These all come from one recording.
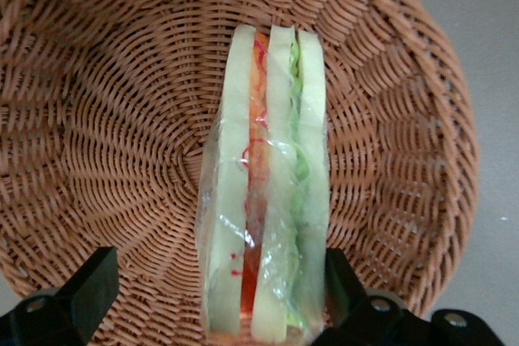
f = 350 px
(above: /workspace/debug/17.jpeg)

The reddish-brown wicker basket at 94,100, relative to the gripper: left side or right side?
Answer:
Left.
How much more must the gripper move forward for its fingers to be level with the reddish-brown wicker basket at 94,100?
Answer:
0.08 m.
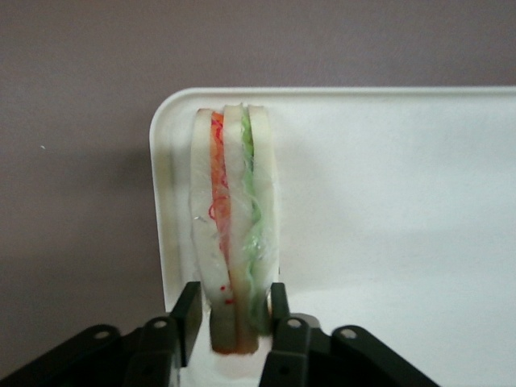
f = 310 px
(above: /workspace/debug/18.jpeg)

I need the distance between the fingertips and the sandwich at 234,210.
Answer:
0.05 m.
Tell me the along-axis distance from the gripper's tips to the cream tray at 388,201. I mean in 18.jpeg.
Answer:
0.08 m.
